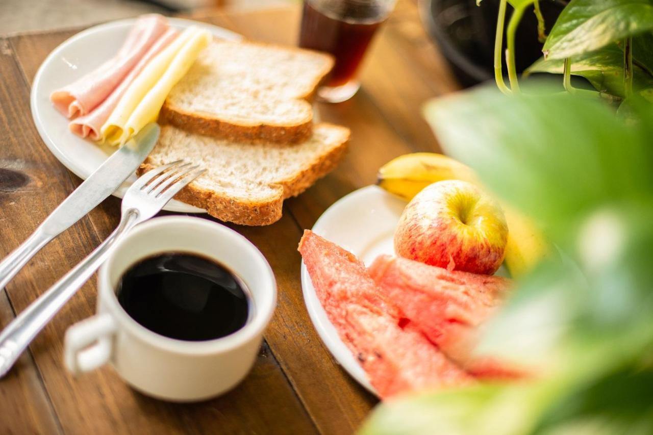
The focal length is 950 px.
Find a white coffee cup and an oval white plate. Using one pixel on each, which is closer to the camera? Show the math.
White coffee cup: at (162, 351), depth ≈ 42.6 cm
Oval white plate: at (77, 67), depth ≈ 61.1 cm
Comparison: 42.6 < 61.1
Closer: white coffee cup
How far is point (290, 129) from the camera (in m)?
0.597
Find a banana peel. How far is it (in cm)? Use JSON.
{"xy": [450, 169], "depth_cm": 59.7}
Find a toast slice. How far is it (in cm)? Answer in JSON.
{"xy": [248, 170], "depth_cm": 58.2}
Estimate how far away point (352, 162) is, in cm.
63.6
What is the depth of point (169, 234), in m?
0.471
